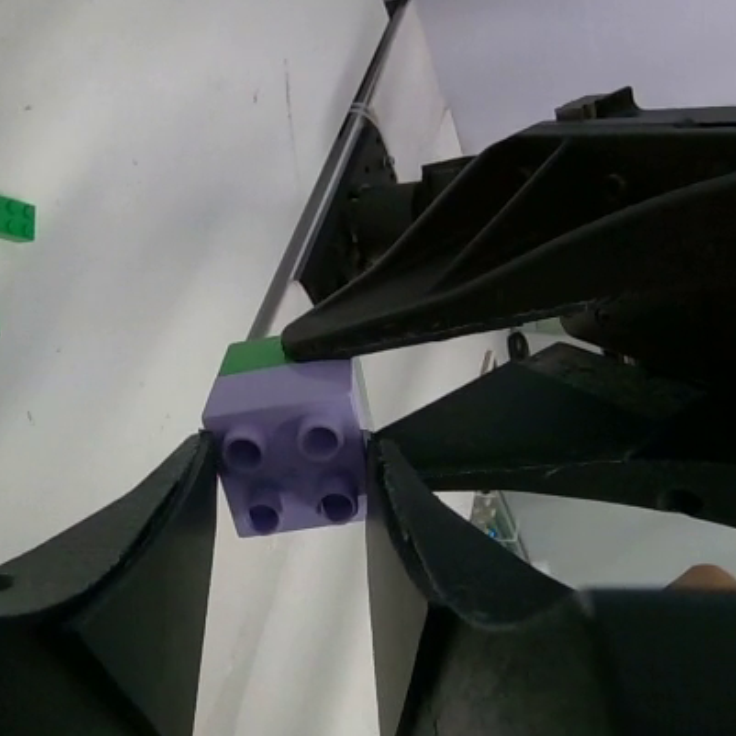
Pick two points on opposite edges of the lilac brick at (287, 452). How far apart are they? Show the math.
True size ≈ 3.5 cm
Edges: (274, 368), (299, 529)
Size in pixels = √((299 − 274)² + (529 − 368)²) = 163 px
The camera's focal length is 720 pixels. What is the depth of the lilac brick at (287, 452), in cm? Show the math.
Distance = focal length × true size / size in pixels = 720 × 3.5 / 163 = 15.5 cm
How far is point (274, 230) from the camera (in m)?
0.502
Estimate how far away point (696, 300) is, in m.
0.156
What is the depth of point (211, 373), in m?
0.436
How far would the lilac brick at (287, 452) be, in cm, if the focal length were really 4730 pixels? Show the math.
Distance = focal length × true size / size in pixels = 4730 × 3.5 / 163 = 101.6 cm
